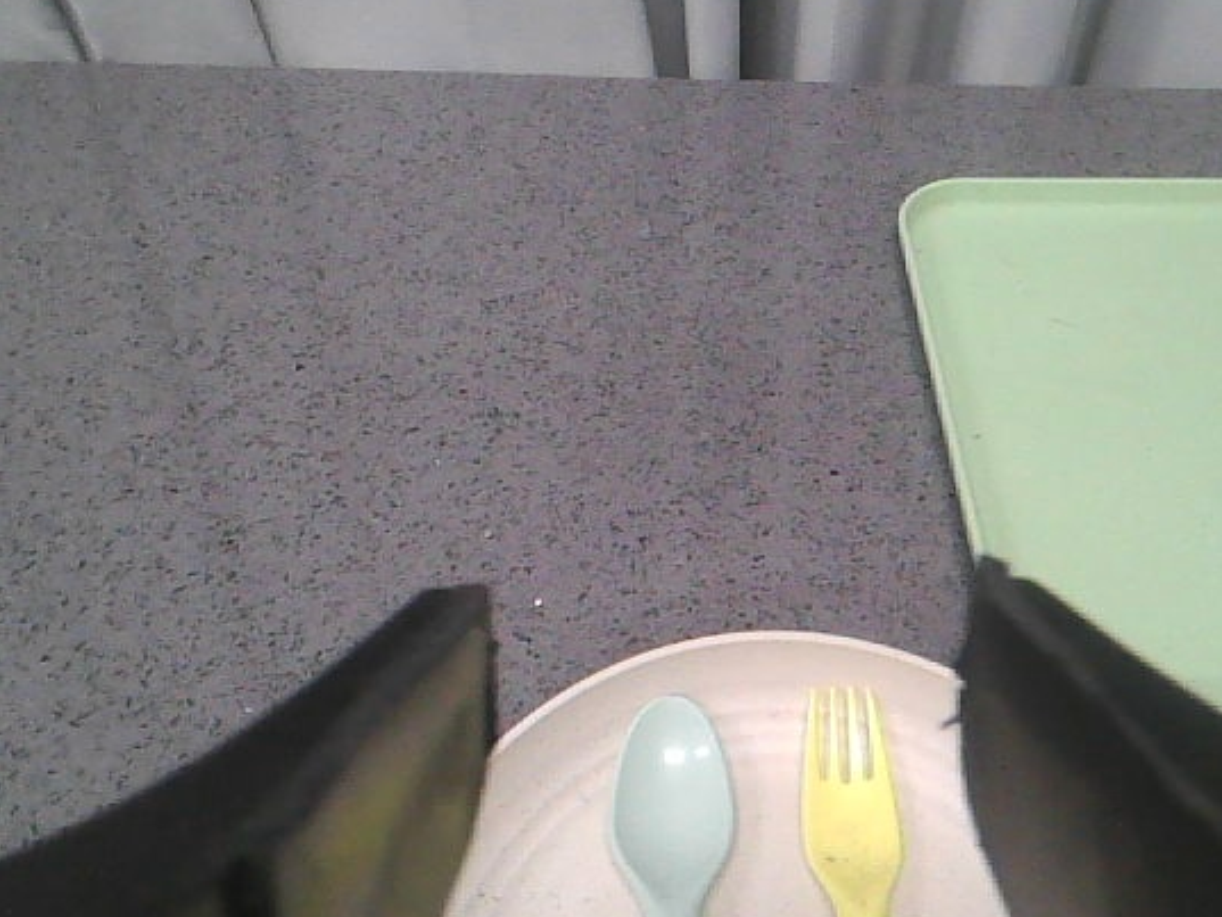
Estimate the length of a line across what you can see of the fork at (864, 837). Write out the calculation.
Physical span ≈ 2.5 cm
Edge pixels: (804, 845), (899, 833)
Apparent span = sqrt((899 - 804)^2 + (845 - 833)^2) = 96 px
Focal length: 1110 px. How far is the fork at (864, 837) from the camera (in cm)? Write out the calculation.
Distance from the camera = focal length * physical span / apparent span = 1110 * 2.5 / 96 = 28.9 cm
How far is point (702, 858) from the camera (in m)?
0.291
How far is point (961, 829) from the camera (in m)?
0.303
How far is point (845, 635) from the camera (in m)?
0.349
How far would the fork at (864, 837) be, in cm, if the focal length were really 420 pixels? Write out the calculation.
Distance from the camera = focal length * physical span / apparent span = 420 * 2.5 / 96 = 10.9 cm
